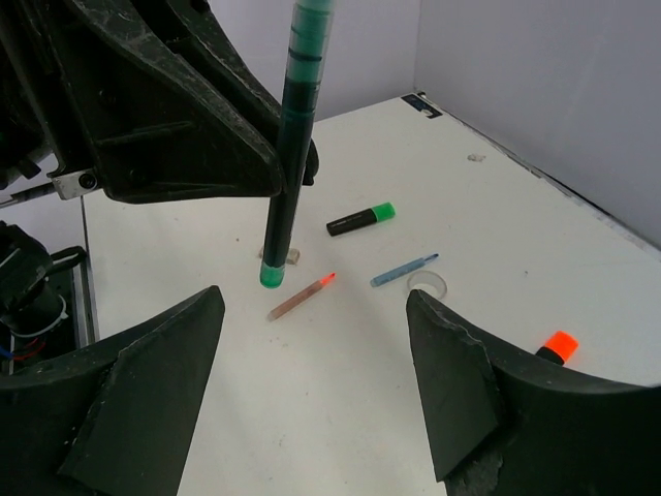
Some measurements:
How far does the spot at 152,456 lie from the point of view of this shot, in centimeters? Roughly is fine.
9 cm
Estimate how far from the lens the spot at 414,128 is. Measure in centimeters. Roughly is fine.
80 cm
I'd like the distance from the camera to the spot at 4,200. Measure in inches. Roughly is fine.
27 in
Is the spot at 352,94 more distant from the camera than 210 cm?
No
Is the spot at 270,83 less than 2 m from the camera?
Yes
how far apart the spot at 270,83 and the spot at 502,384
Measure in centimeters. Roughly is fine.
81 cm
